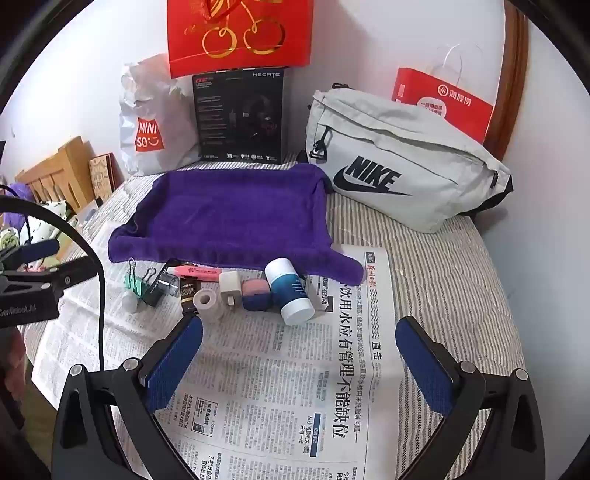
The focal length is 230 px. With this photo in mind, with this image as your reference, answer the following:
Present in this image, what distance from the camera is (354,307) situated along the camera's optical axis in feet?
0.882

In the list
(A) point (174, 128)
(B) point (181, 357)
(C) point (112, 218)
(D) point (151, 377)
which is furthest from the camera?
(A) point (174, 128)

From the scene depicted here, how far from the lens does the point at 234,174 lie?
41.9 centimetres

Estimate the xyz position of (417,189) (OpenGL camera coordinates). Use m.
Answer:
(0.194, 0.102, -0.329)

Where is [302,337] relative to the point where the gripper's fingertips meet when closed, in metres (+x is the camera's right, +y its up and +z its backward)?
(0.001, -0.060, -0.112)

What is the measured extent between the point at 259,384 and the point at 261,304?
0.306ft

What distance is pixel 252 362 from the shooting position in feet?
0.706

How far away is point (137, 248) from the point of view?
11.27 inches

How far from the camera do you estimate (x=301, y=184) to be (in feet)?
1.370

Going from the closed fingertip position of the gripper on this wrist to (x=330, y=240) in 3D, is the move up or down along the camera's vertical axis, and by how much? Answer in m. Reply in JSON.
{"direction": "up", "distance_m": 0.051}

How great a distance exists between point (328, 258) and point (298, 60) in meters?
0.379

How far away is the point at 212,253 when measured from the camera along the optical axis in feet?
0.940

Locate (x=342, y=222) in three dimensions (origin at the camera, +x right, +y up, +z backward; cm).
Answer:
(7.2, 4.9, -38.1)

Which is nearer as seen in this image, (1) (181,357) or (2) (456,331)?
(1) (181,357)

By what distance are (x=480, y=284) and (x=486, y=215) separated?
1.093 ft

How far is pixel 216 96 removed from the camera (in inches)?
15.37

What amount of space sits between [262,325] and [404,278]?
0.208m

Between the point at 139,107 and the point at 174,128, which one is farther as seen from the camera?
the point at 174,128

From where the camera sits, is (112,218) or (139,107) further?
(112,218)

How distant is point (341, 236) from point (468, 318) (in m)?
0.242

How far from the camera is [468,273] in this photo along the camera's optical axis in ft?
1.046

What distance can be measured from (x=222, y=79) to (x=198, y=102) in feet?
0.272

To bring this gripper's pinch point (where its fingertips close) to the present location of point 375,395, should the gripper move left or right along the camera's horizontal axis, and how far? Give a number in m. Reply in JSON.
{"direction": "right", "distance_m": 0.078}

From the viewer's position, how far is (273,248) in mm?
281

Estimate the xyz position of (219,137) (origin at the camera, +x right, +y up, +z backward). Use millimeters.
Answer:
(-192, 269, -468)

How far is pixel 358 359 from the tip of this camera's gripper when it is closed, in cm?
13.8

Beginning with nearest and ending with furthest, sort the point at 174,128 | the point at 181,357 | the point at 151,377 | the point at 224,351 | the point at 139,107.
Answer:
the point at 151,377 < the point at 181,357 < the point at 224,351 < the point at 139,107 < the point at 174,128
